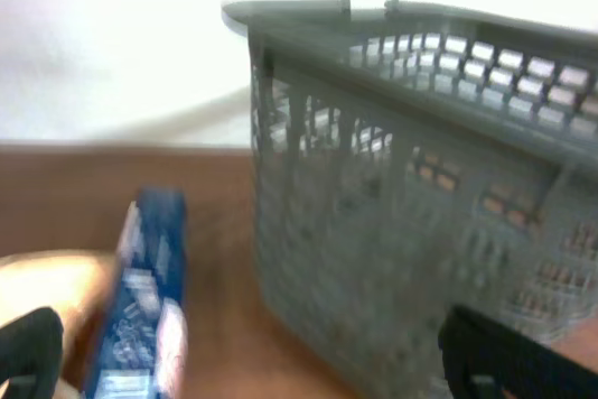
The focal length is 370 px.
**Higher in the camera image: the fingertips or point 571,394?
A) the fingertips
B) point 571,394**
A

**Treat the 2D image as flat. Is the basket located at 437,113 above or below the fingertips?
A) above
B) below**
A

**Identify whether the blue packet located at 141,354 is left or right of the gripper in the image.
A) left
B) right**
A

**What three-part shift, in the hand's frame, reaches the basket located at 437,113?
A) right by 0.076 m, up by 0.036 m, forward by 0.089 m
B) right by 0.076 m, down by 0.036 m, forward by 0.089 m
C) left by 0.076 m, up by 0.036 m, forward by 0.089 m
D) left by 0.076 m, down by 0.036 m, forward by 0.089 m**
A

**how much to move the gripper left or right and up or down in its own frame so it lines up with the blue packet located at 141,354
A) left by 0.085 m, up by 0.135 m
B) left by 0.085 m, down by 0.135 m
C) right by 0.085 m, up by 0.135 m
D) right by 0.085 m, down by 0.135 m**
B

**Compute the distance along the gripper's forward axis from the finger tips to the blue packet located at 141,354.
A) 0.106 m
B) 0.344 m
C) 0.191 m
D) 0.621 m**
A

